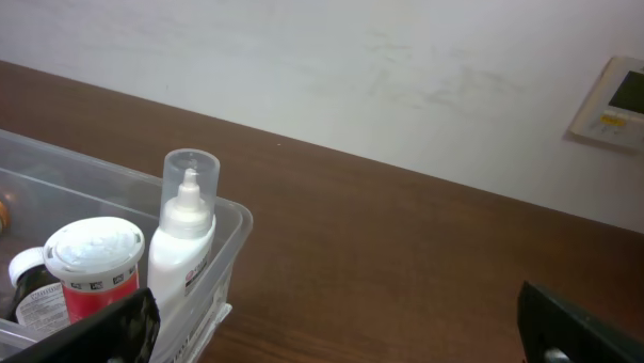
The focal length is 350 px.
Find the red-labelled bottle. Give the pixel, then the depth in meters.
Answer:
(93,265), 0.128 meters

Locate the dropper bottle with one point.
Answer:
(186, 240)

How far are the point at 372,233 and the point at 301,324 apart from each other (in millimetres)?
170

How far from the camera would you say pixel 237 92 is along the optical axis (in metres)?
0.61

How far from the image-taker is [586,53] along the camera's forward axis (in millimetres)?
491

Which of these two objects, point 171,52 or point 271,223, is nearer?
point 271,223

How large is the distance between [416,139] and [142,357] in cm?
56.6

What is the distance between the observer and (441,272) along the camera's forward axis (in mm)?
397

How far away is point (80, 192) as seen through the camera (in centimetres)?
26.7

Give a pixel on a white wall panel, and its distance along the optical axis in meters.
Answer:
(626, 101), 0.507 meters

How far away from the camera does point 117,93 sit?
62.3 cm

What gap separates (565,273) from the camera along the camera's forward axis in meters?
0.45

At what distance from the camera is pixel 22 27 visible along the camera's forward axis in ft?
2.00

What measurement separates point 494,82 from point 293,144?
33.7 cm

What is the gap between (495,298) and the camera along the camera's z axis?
37.8 cm

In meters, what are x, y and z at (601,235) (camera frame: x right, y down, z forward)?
(0.473, 0.091, 0.576)

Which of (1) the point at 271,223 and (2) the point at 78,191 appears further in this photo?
(1) the point at 271,223

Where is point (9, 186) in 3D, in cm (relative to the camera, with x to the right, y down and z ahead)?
(-25.3, 0.4, 27.9)

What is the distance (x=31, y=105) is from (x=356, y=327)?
1.855ft
